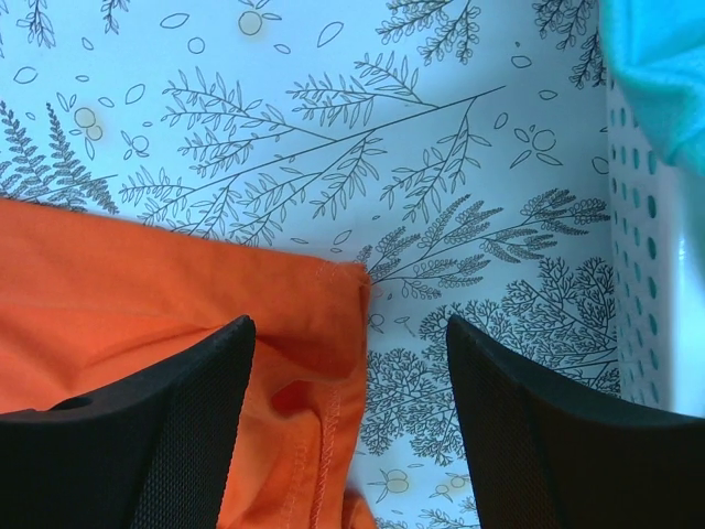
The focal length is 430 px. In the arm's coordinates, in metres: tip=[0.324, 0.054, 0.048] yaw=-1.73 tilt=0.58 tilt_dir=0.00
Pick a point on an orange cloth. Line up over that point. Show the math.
Orange cloth: pixel (104, 297)
Going straight down, the gripper lands at: (357, 293)
Gap right in the image: about -0.111 m
Gap up in the image: about -0.006 m
Image right, in the arm's axes = (cos(yaw), sin(yaw)) = (cos(-1.73), sin(-1.73)) = (-0.159, -0.987)
Image up, in the arm's axes = (-sin(yaw), cos(yaw)) = (0.987, -0.159)
Move = gap right * image right + gap up * image up = -0.111 * (-0.159, -0.987) + (-0.006) * (0.987, -0.159) = (0.012, 0.111) m
Target = tip + move = (0.324, 0.054) + (0.012, 0.111) = (0.336, 0.165) m
Length of the move = sqrt(0.012^2 + 0.111^2) = 0.112 m
Lined up already (within 0.02 m)? 0.112 >= 0.02, so no
